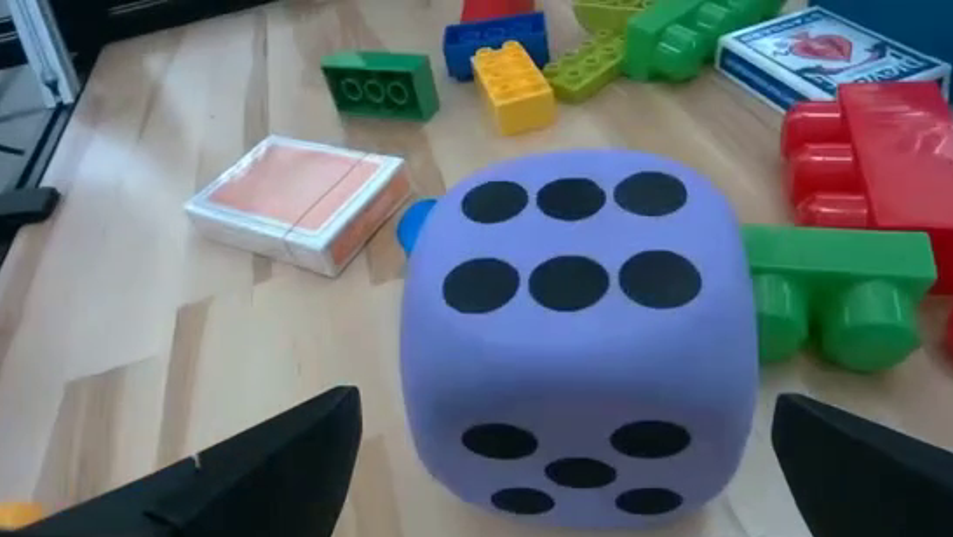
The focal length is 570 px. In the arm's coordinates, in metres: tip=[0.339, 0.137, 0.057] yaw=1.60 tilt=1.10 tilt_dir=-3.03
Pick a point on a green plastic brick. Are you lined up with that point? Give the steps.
Green plastic brick: at (842, 279)
Going straight down, the gripper lands at: (571, 413)
Gap right in the image ≈ 0.087 m
Gap up in the image ≈ 0.068 m
Image right, in the arm's axes = (cos(yaw), sin(yaw)) = (cos(1.60), sin(1.60)) = (-0.029, 1.000)
Image up, in the arm's axes = (-sin(yaw), cos(yaw)) = (-1.000, -0.029)
Move = gap right × image right + gap up × image up = 0.087 × (-0.029, 1.000) + 0.068 × (-1.000, -0.029) = (-0.071, 0.085) m
Goal = tip + move = (0.339, 0.137) + (-0.071, 0.085) = (0.268, 0.222) m
Distance to move = √((-0.071)² + 0.085²) = 0.111 m
Lined up (within 0.02 m)? 0.111 ≥ 0.02, so no
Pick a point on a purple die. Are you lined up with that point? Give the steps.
Purple die: at (579, 328)
Going straight down, the gripper lands at: (571, 413)
Gap right in the image ≈ 0.003 m
Gap up in the image ≈ 0.010 m
Image right, in the arm's axes = (cos(yaw), sin(yaw)) = (cos(1.60), sin(1.60)) = (-0.029, 1.000)
Image up, in the arm's axes = (-sin(yaw), cos(yaw)) = (-1.000, -0.029)
Move = gap right × image right + gap up × image up = 0.003 × (-0.029, 1.000) + 0.010 × (-1.000, -0.029) = (-0.010, 0.003) m
Goal = tip + move = (0.339, 0.137) + (-0.010, 0.003) = (0.329, 0.140) m
Distance to move = √((-0.010)² + 0.003²) = 0.010 m
Lined up (within 0.02 m)? 0.010 < 0.02, so yes
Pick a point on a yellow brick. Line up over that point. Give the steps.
Yellow brick: at (518, 93)
Going straight down, the gripper lands at: (571, 413)
Gap right in the image ≈ -0.017 m
Gap up in the image ≈ 0.228 m
Image right, in the arm's axes = (cos(yaw), sin(yaw)) = (cos(1.60), sin(1.60)) = (-0.029, 1.000)
Image up, in the arm's axes = (-sin(yaw), cos(yaw)) = (-1.000, -0.029)
Move = gap right × image right + gap up × image up = -0.017 × (-0.029, 1.000) + 0.228 × (-1.000, -0.029) = (-0.228, -0.024) m
Goal = tip + move = (0.339, 0.137) + (-0.228, -0.024) = (0.111, 0.113) m
Distance to move = √((-0.228)² + (-0.024)²) = 0.229 m
Lined up to begin with (within 0.02 m)? 0.229 ≥ 0.02, so no
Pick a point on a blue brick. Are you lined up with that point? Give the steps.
Blue brick: at (471, 35)
Going straight down, the gripper lands at: (571, 413)
Gap right in the image ≈ -0.045 m
Gap up in the image ≈ 0.299 m
Image right, in the arm's axes = (cos(yaw), sin(yaw)) = (cos(1.60), sin(1.60)) = (-0.029, 1.000)
Image up, in the arm's axes = (-sin(yaw), cos(yaw)) = (-1.000, -0.029)
Move = gap right × image right + gap up × image up = -0.045 × (-0.029, 1.000) + 0.299 × (-1.000, -0.029) = (-0.298, -0.054) m
Goal = tip + move = (0.339, 0.137) + (-0.298, -0.054) = (0.041, 0.083) m
Distance to move = √((-0.298)² + (-0.054)²) = 0.303 m
Lined up (within 0.02 m)? 0.303 ≥ 0.02, so no
